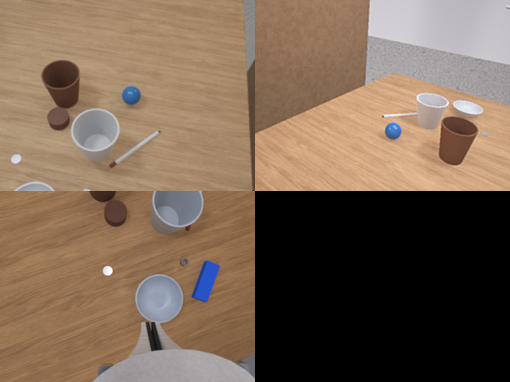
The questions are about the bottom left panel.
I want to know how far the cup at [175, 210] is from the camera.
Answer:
Roughly 406 mm.
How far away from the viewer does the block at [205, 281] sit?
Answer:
Roughly 394 mm.
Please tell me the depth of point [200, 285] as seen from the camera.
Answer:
Roughly 393 mm.
